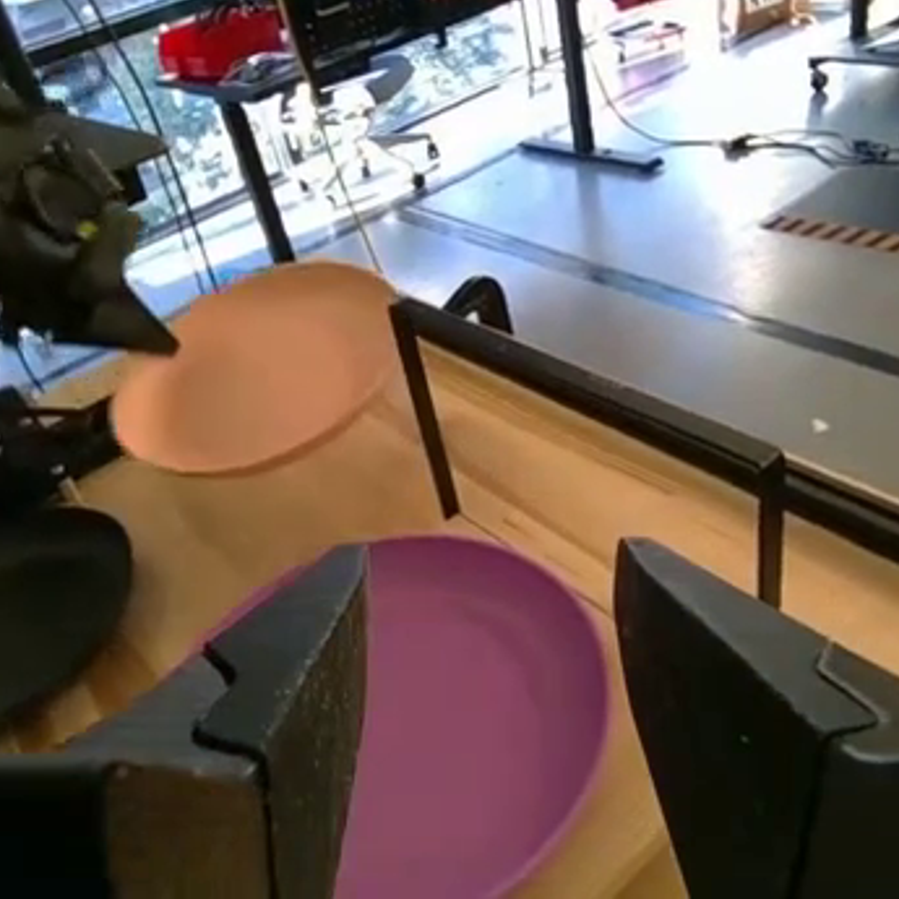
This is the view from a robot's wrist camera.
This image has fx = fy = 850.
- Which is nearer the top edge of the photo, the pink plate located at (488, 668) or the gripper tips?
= The gripper tips
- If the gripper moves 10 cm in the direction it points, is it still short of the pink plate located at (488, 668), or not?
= Yes
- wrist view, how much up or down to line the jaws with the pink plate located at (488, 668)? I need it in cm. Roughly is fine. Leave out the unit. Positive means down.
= +17
